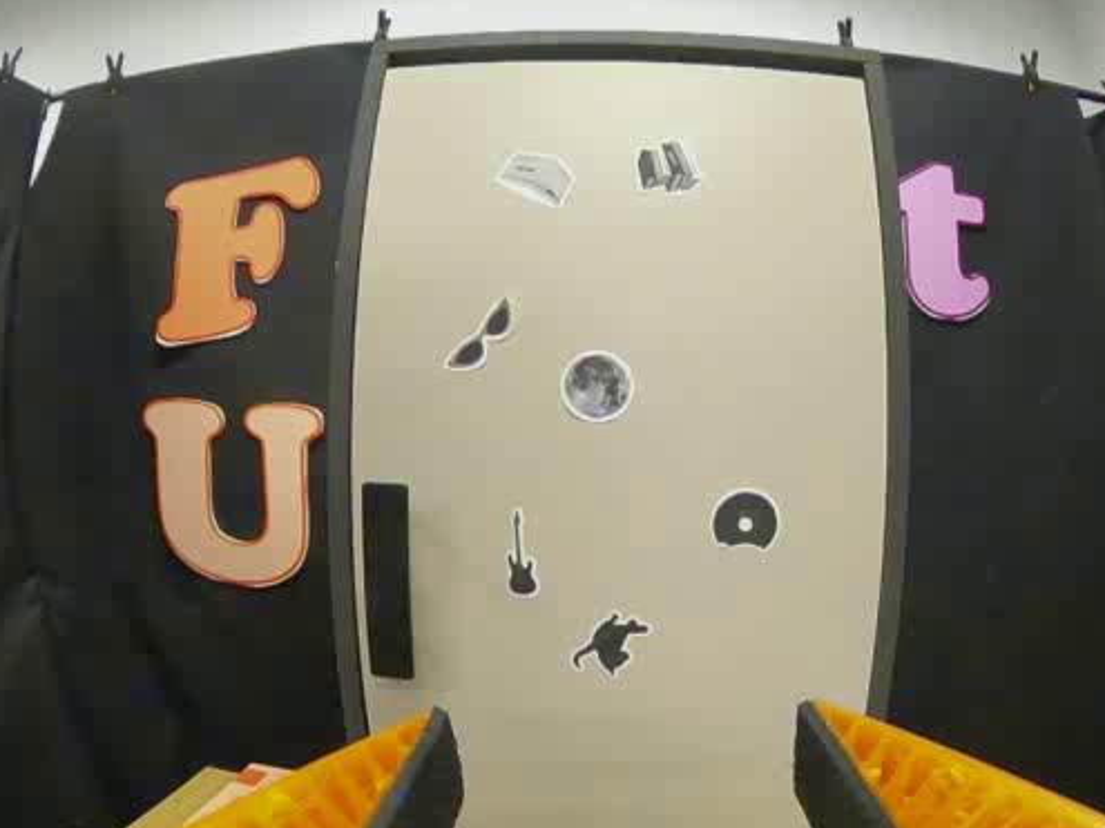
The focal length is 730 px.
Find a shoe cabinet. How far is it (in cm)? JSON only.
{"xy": [628, 476], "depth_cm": 46.5}
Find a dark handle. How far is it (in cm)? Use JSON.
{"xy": [387, 581], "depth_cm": 43.9}
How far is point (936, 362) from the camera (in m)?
1.157
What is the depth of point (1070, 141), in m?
1.064
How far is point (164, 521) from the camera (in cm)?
103.9
